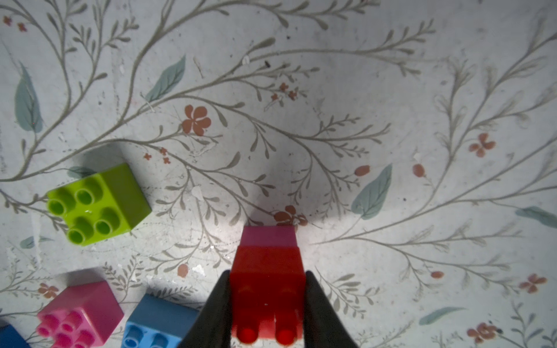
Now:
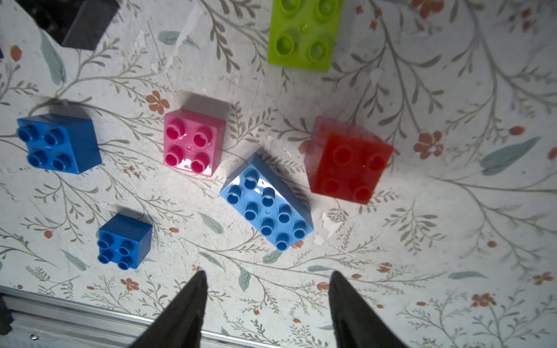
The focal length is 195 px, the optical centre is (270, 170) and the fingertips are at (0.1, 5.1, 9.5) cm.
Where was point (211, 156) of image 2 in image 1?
[92, 331]
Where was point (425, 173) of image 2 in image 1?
[307, 243]
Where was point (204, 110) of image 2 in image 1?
[84, 280]
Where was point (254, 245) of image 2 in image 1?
out of view
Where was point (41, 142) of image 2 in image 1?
out of view
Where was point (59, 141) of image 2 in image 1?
out of view
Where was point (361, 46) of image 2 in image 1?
[168, 179]
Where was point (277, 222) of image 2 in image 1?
out of view
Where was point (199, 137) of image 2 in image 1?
[67, 325]
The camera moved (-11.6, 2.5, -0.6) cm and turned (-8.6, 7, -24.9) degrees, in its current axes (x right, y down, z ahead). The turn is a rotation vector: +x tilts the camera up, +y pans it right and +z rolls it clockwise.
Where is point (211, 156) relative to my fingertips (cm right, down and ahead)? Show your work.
Match in image 1: (92, 331)
Lens distortion: small
With the camera's turn undone = (92, 331) rotated by (8.6, -7, 24.9) degrees = (9, 210)
Parallax in x = 9 − 211 = -202 px
Pixels from centre = 9 − 270 = -261 px
Depth = (focal length × move right − pixels from centre × move ahead) ÷ parallax = (195 × (-11.6) − (-261) × (-0.6)) ÷ (-202) = (-2262 − 156.6) ÷ (-202) = -2418.6 ÷ (-202) = 12.0 cm
Right of the camera = (x − centre x) × depth ÷ focal length = (211 − 270) × 12.0 ÷ 195 = -3.6 cm
Down from the camera = (y − centre y) × depth ÷ focal length = (156 − 170) × 12.0 ÷ 195 = -0.9 cm
Offset = (right, down, depth) − fingertips = (-3.6, -0.9, 12.0) − (0.1, 5.1, 9.5) = (-3.7, -6.0, 2.5) cm
Is that point where the fingertips would close? no
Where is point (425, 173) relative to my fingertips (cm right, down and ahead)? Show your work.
Match in image 1: (307, 243)
Lens distortion: small
With the camera's turn undone = (307, 243) rotated by (8.6, -7, 24.9) degrees = (256, 215)
Parallax in x = 256 − 425 = -169 px
Pixels from centre = 256 − 270 = -14 px
Depth = (focal length × move right − pixels from centre × move ahead) ÷ parallax = (195 × (-11.6) − (-14) × (-0.6)) ÷ (-169) = (-2262 − 8.4) ÷ (-169) = -2270.4 ÷ (-169) = 13.4 cm
Right of the camera = (x − centre x) × depth ÷ focal length = (425 − 270) × 13.4 ÷ 195 = 10.7 cm
Down from the camera = (y − centre y) × depth ÷ focal length = (173 − 170) × 13.4 ÷ 195 = 0.2 cm
Offset = (right, down, depth) − fingertips = (10.7, 0.2, 13.4) − (0.1, 5.1, 9.5) = (10.6, -4.9, 3.9) cm
Is that point where the fingertips would close? no
